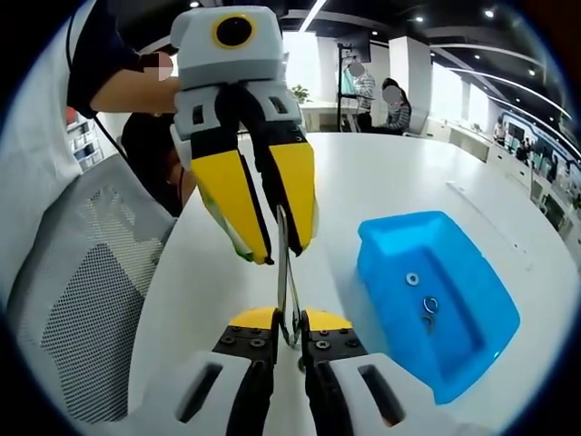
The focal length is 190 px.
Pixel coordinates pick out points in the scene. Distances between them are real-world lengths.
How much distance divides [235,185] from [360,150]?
53.2 cm

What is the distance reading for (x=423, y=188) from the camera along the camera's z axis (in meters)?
0.326

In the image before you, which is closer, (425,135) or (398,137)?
(398,137)

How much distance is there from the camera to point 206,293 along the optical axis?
0.175 m

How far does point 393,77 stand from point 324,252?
4.598 m

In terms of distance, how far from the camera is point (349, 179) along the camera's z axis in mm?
359

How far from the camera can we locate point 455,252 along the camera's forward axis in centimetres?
15.4

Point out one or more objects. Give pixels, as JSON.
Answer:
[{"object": "tweezers", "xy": [286, 273]}, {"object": "blue container", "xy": [472, 349]}]

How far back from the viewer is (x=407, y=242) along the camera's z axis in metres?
0.189

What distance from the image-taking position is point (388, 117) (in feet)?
5.933

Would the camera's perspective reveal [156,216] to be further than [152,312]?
Yes

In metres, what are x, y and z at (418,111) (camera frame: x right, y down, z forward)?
(1.468, -1.293, 1.584)

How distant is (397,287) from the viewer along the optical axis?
0.379 ft

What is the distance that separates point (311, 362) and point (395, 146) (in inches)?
27.34

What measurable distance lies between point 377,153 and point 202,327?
55.8 cm

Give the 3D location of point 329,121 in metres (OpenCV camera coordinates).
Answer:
(0.558, -1.499, 2.516)

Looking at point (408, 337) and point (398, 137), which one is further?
point (398, 137)

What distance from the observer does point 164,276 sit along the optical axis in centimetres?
19.1
